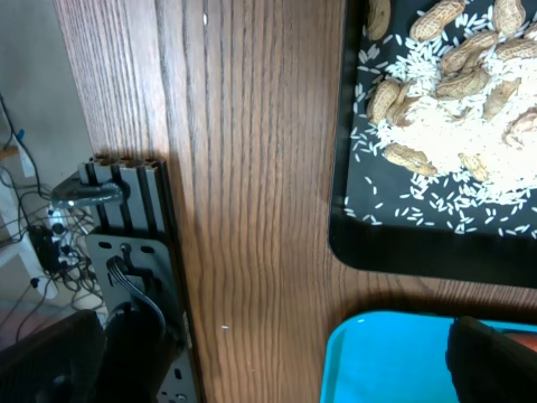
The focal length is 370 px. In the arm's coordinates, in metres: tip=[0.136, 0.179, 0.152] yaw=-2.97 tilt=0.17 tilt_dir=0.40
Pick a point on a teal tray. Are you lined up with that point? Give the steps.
Teal tray: at (385, 365)
Spot straight below the gripper: (315, 138)
Gap right in the picture ~ 0.073 m
Gap up in the picture ~ -0.204 m
Picture right, in the arm's axes = (cos(yaw), sin(yaw)) = (cos(-2.97), sin(-2.97)) = (-0.985, -0.171)
Picture up, in the arm's axes = (-sin(yaw), cos(yaw)) = (0.171, -0.985)
Move = gap right * picture right + gap up * picture up = 0.073 * (-0.985, -0.171) + (-0.204) * (0.171, -0.985) = (-0.107, 0.188) m
Target = tip + move = (0.136, 0.179) + (-0.107, 0.188) = (0.029, 0.367) m
Distance to move = sqrt((-0.107)**2 + 0.188**2) = 0.216 m
Lined up (within 0.02 m)? 0.216 >= 0.02, so no
